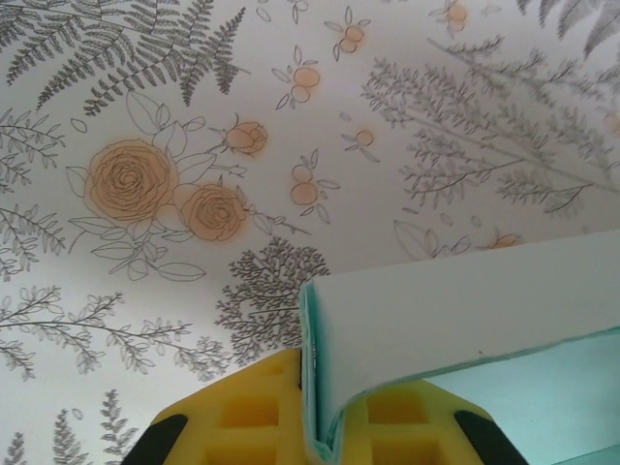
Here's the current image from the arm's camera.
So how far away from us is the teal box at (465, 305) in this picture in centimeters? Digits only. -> 7
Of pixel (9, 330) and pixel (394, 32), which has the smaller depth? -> pixel (9, 330)
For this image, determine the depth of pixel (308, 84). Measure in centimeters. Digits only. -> 19
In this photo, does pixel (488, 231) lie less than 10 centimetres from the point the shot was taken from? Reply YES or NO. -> NO.
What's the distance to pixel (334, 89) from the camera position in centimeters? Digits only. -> 19
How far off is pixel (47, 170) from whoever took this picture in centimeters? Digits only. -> 17
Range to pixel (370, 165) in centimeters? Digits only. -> 19
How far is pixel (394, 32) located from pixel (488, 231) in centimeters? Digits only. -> 12
